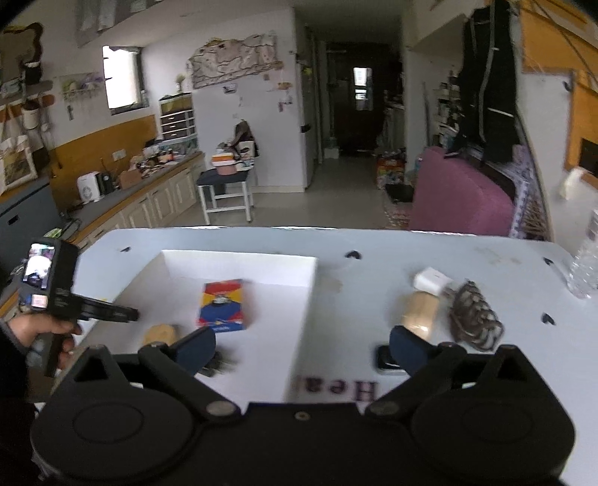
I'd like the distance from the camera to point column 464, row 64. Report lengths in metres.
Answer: 0.8 metres
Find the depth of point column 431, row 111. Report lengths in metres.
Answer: 2.0 metres
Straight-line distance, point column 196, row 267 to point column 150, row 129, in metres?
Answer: 3.0 metres
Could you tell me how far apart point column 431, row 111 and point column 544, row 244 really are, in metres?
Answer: 2.1 metres
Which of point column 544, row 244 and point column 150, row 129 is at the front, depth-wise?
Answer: point column 544, row 244
